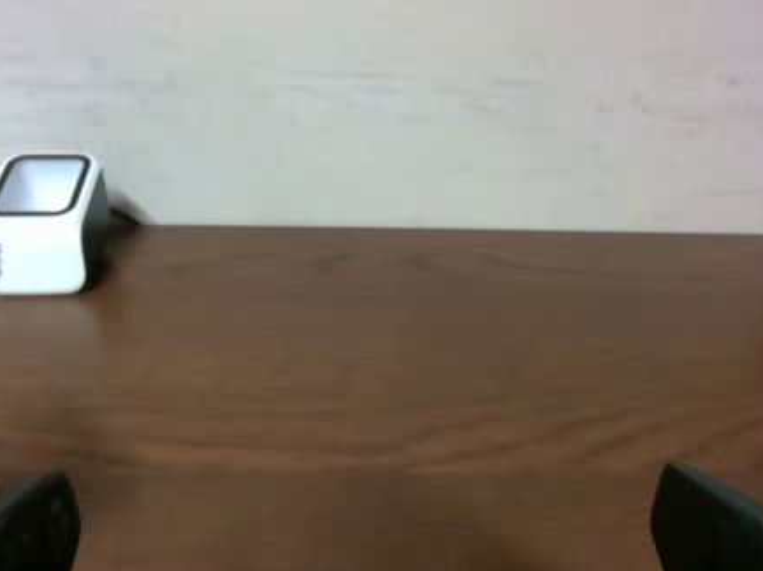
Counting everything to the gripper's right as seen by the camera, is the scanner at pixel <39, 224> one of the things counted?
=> no
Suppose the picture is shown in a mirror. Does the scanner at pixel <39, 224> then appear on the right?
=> yes
